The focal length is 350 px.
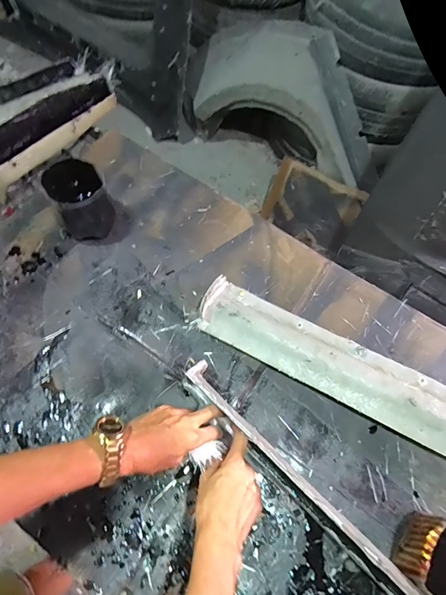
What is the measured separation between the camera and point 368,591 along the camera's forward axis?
47.9 centimetres

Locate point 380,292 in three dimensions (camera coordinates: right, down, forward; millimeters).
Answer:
(308, -10, 676)

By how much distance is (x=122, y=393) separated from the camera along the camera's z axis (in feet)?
1.841

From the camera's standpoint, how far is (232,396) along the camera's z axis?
22.89 inches

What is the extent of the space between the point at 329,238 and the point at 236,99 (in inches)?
26.70

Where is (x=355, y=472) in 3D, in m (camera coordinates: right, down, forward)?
(0.208, 0.275, 0.543)

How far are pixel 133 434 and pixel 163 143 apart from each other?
1.566 metres

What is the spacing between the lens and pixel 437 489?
0.536m

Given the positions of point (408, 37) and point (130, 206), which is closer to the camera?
point (130, 206)

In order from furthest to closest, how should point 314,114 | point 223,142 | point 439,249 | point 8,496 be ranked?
1. point 223,142
2. point 314,114
3. point 439,249
4. point 8,496

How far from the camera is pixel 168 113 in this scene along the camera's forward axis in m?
1.552

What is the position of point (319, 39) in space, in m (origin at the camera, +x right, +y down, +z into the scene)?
(0.348, -0.932, 1.249)

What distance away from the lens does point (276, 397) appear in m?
0.591

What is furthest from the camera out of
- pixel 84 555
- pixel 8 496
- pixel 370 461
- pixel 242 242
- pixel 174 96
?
pixel 174 96

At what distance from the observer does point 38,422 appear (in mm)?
533

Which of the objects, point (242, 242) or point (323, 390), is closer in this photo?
point (323, 390)

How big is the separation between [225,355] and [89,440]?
276 millimetres

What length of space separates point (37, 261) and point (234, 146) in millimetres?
1301

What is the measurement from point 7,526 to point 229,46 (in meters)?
1.986

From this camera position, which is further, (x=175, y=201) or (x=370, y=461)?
(x=175, y=201)

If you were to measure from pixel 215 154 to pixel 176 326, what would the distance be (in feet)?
4.283

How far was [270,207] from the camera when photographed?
1477 millimetres

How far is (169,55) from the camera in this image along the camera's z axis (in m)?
1.408
